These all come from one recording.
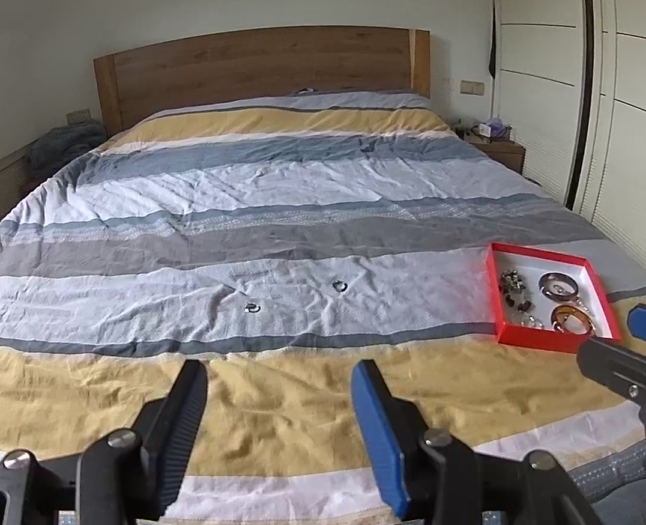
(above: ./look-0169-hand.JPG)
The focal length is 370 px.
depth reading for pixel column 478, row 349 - 0.4 m
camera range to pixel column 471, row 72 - 1.9 m
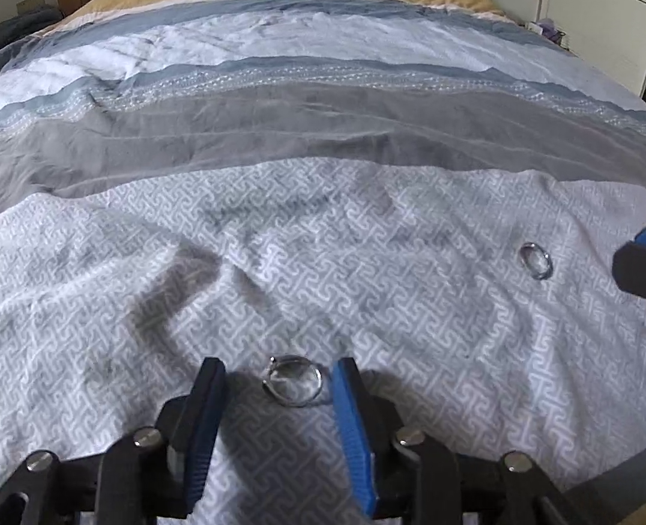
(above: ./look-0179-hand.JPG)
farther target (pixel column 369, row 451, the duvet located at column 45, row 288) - the duvet located at column 45, row 288
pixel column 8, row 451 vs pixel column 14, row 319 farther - pixel column 14, row 319
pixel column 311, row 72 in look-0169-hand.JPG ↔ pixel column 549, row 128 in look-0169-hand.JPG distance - 1.3 m
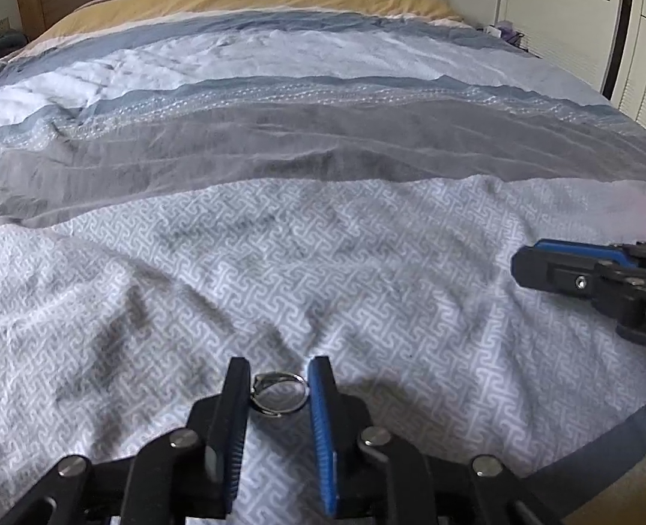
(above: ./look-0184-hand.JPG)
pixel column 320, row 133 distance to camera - 0.3 m
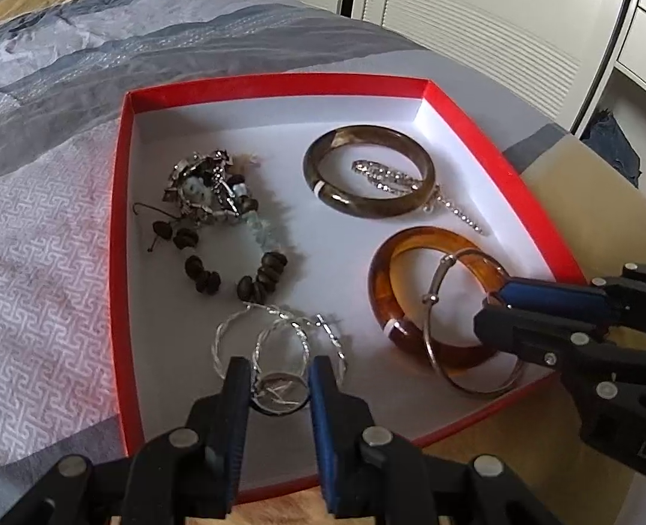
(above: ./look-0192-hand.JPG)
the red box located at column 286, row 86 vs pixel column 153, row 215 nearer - pixel column 153, row 215
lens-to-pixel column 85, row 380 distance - 0.1 m
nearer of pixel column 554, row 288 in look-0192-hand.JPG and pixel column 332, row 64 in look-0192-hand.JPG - pixel column 554, row 288 in look-0192-hand.JPG
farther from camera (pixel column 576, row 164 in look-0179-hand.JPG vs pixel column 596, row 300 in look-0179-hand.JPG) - pixel column 576, row 164 in look-0179-hand.JPG
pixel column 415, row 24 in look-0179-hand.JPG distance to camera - 0.6 m
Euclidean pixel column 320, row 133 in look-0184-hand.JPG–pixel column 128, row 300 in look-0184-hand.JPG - 0.2 m
